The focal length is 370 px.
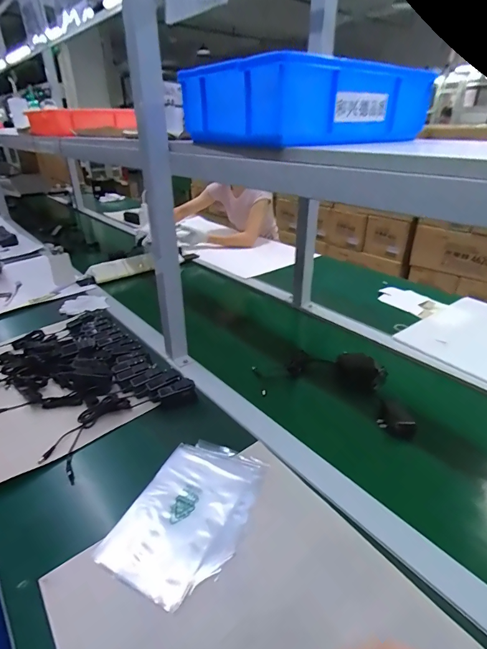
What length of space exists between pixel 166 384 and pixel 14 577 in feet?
1.19

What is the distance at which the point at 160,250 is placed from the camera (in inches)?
29.89

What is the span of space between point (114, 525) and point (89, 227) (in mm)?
2175

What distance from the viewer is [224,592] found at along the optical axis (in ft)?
1.47

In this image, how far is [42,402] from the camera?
0.73 m

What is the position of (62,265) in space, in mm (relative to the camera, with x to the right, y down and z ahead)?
(-611, -199, 1235)

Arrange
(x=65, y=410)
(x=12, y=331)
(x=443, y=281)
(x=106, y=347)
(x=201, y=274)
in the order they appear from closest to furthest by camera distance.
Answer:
(x=65, y=410) < (x=106, y=347) < (x=12, y=331) < (x=201, y=274) < (x=443, y=281)

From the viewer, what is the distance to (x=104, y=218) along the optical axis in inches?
87.62

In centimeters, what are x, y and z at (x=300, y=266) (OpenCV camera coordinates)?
(16.7, -16.9, 107.3)

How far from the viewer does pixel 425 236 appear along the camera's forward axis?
2.25m

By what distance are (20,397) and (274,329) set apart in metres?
0.77

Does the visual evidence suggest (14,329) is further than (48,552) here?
Yes

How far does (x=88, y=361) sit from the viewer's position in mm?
751

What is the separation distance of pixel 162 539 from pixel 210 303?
48.60 inches

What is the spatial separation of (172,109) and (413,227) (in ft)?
6.40

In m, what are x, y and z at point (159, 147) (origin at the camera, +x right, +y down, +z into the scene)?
(-0.156, -0.327, 0.678)

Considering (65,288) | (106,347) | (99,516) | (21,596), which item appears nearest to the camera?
(21,596)

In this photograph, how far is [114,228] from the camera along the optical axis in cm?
219.2

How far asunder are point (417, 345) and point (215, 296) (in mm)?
936

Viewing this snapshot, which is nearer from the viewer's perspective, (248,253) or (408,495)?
(408,495)

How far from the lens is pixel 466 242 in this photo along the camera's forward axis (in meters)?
2.12

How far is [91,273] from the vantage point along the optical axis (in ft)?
4.20

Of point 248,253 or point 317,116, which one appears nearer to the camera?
point 317,116
